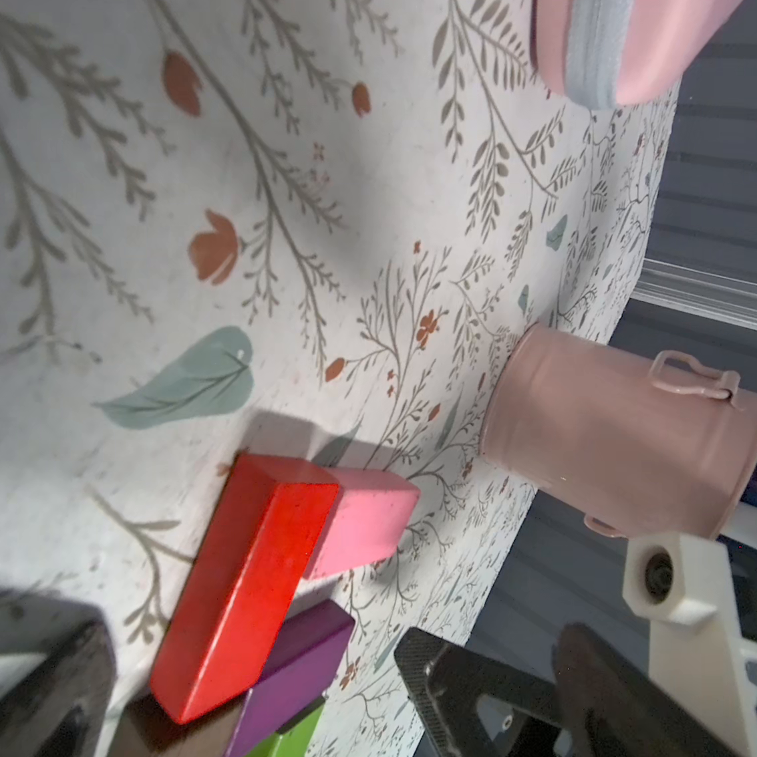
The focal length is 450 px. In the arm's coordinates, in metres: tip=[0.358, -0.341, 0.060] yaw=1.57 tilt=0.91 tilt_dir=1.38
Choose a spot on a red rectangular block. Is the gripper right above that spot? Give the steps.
Red rectangular block: pixel (278, 496)
Going straight down, the gripper lands at: (259, 579)
Offset right in the image ~ 0.009 m
Offset up in the image ~ 0.019 m
Image right, in the arm's axes = (cos(yaw), sin(yaw)) = (cos(1.57), sin(1.57)) = (0.001, 1.000)
Image up, in the arm's axes = (-sin(yaw), cos(yaw)) = (-1.000, 0.001)
Move = offset right * image right + offset up * image up = 0.009 * (0.001, 1.000) + 0.019 * (-1.000, 0.001) = (-0.019, 0.009) m
Goal = tip + move = (0.358, -0.341) + (-0.019, 0.009) = (0.339, -0.332) m
Distance to move = sqrt((-0.019)**2 + 0.009**2) = 0.021 m
Lined up (within 0.02 m)? 0.021 >= 0.02, so no
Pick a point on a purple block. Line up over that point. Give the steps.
Purple block: pixel (300, 671)
Going straight down, the gripper lands at: (259, 579)
Offset right in the image ~ 0.010 m
Offset up in the image ~ -0.060 m
Image right, in the arm's axes = (cos(yaw), sin(yaw)) = (cos(1.57), sin(1.57)) = (0.001, 1.000)
Image up, in the arm's axes = (-sin(yaw), cos(yaw)) = (-1.000, 0.001)
Move = offset right * image right + offset up * image up = 0.010 * (0.001, 1.000) + (-0.060) * (-1.000, 0.001) = (0.060, 0.010) m
Goal = tip + move = (0.358, -0.341) + (0.060, 0.010) = (0.418, -0.331) m
Distance to move = sqrt(0.060**2 + 0.010**2) = 0.061 m
Lined up to begin with (within 0.02 m)? 0.061 >= 0.02, so no
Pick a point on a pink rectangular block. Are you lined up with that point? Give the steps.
Pink rectangular block: pixel (375, 504)
Going straight down, the gripper lands at: (259, 579)
Offset right in the image ~ 0.046 m
Offset up in the image ~ -0.014 m (measured parallel to the ground, though from here the point appears above the landing spot)
Image right, in the arm's axes = (cos(yaw), sin(yaw)) = (cos(1.57), sin(1.57)) = (0.001, 1.000)
Image up, in the arm's axes = (-sin(yaw), cos(yaw)) = (-1.000, 0.001)
Move = offset right * image right + offset up * image up = 0.046 * (0.001, 1.000) + (-0.014) * (-1.000, 0.001) = (0.014, 0.046) m
Goal = tip + move = (0.358, -0.341) + (0.014, 0.046) = (0.372, -0.295) m
Distance to move = sqrt(0.014**2 + 0.046**2) = 0.048 m
Lined up (within 0.02 m)? 0.048 >= 0.02, so no
